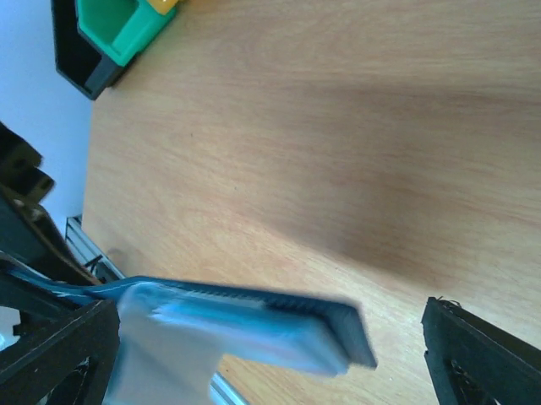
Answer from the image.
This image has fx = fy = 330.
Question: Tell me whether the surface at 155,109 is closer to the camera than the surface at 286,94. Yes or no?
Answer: No

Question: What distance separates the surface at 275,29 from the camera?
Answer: 0.298 m

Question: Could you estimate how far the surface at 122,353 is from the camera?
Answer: 0.126 m

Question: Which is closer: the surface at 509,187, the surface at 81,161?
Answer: The surface at 509,187

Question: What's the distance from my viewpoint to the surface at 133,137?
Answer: 0.504 m

